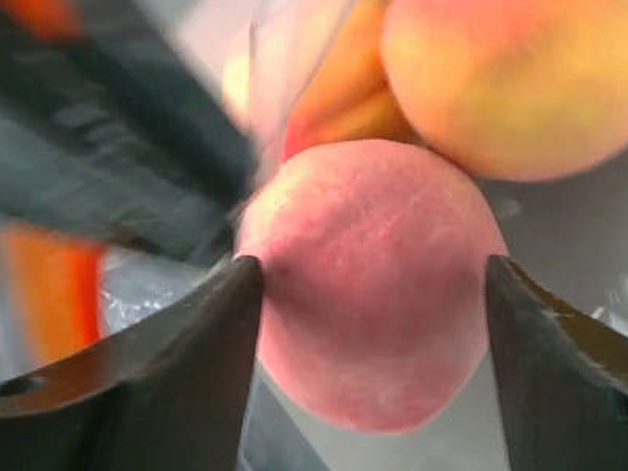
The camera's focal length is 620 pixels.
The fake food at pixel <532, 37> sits 139 mm from the camera.
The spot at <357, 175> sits 151 mm from the camera.
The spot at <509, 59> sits 142 mm from the camera.
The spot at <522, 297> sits 112 mm from the camera.
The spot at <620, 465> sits 65 mm from the camera.
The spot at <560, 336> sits 92 mm from the camera.
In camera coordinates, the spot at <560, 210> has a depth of 220 mm.
